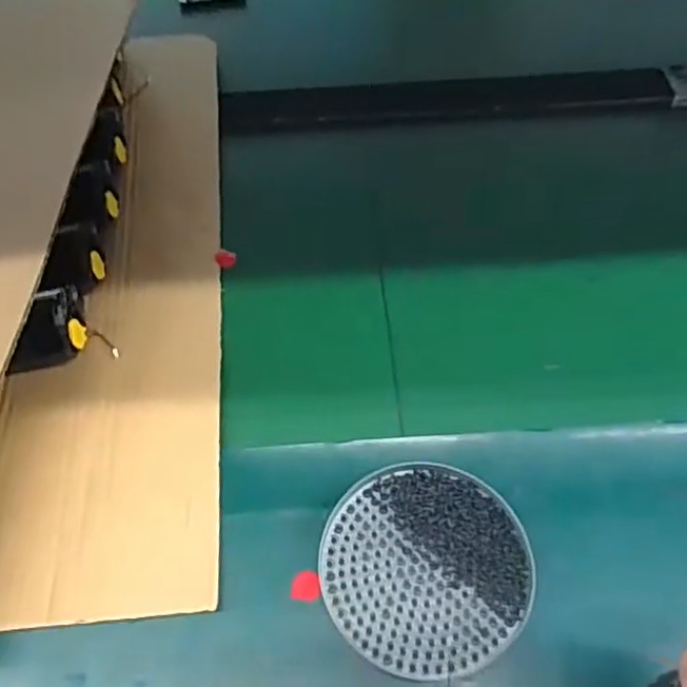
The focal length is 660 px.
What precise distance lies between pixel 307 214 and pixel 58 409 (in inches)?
9.20

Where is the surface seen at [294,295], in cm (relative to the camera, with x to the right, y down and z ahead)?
(-3.6, -3.4, 48.5)

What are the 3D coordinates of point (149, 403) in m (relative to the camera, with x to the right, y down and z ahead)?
(-0.127, 0.039, 0.427)

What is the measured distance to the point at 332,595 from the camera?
356 mm

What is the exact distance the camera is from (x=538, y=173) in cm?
57.1

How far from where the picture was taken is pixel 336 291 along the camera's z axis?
486mm

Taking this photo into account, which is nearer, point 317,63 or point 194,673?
point 194,673

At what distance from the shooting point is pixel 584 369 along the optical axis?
1.501 ft

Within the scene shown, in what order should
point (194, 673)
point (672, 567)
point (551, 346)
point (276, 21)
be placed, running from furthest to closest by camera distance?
point (276, 21)
point (551, 346)
point (672, 567)
point (194, 673)

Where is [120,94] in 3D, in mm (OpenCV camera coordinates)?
(-188, -209, 565)

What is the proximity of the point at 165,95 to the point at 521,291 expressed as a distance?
1.124 feet

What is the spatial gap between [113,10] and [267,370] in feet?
1.01

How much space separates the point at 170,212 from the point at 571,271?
1.011 ft

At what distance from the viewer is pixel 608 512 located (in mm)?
395

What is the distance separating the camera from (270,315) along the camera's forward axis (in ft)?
1.55

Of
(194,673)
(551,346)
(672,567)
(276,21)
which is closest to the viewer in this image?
(194,673)

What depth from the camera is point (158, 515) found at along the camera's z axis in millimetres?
385

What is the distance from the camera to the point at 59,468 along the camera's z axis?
0.40 meters

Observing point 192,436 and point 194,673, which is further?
point 192,436

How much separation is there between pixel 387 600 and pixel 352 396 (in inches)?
5.37

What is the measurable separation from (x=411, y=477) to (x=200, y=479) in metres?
0.13

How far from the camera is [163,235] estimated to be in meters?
0.51
